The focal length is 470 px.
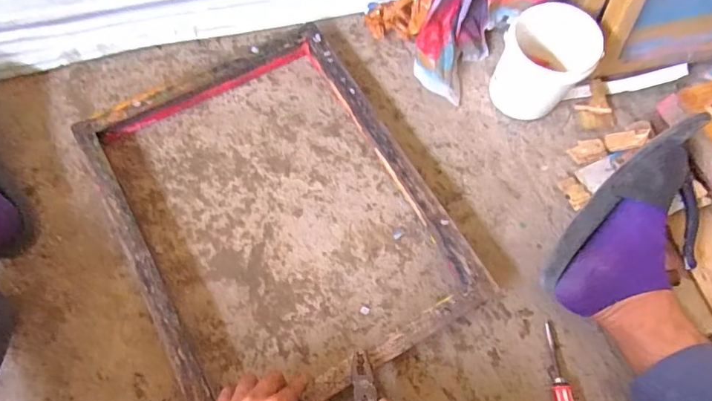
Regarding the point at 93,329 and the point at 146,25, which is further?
the point at 146,25

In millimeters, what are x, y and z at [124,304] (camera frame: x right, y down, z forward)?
(-300, 134, 587)

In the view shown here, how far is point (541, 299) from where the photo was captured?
25.29 inches

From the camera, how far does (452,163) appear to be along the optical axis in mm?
718

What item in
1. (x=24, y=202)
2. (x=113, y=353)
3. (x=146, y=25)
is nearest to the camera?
(x=113, y=353)

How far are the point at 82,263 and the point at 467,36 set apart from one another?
0.66m

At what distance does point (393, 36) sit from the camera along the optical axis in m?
0.77

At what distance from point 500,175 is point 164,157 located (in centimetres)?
49.7

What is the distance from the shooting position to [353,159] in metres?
0.70

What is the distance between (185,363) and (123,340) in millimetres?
98

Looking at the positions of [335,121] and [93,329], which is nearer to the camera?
[93,329]

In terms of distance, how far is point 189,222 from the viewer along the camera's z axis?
643 millimetres

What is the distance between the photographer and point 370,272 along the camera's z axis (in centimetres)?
64.4

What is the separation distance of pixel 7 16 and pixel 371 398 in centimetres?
70.3

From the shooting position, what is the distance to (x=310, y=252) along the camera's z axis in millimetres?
649

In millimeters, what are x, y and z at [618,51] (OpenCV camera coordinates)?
(392, -223, 743)

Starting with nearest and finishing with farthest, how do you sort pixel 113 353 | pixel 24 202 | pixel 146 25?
pixel 113 353 < pixel 24 202 < pixel 146 25

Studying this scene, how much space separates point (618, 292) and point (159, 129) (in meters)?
0.66

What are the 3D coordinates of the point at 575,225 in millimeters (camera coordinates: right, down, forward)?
(272, 32, 605)

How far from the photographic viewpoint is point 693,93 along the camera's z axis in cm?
68.7

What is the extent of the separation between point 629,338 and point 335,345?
35.1 cm

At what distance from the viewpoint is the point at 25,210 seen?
619mm

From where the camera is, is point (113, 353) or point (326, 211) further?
point (326, 211)
